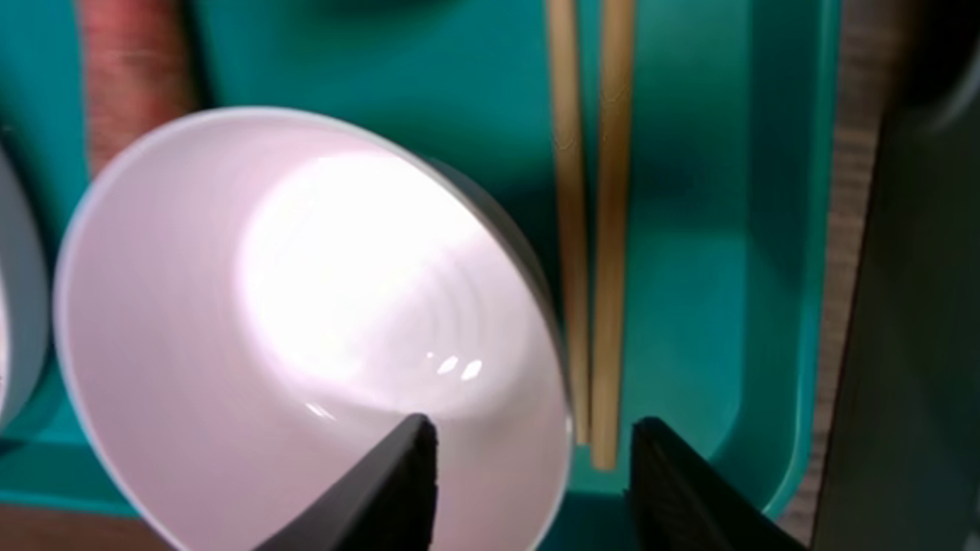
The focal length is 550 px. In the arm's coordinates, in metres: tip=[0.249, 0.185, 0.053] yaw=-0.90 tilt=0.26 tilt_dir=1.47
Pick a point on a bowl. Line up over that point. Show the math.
Bowl: at (300, 295)
Going straight down, the gripper lands at: (570, 322)
Offset right in the image ≈ -0.079 m
Offset up in the image ≈ 0.002 m
Image right, in the arm's axes = (cos(yaw), sin(yaw)) = (cos(-0.90), sin(-0.90)) = (0.622, -0.783)
Image up, in the arm's axes = (-sin(yaw), cos(yaw)) = (0.783, 0.622)
Move = offset right · image right + offset up · image up = -0.079 · (0.622, -0.783) + 0.002 · (0.783, 0.622) = (-0.048, 0.063) m
New position = tip + move = (0.249, 0.185) + (-0.048, 0.063) = (0.201, 0.248) m
Distance to move = √((-0.048)² + 0.063²) = 0.079 m
Already lined up (within 0.02 m)? 0.079 ≥ 0.02, so no
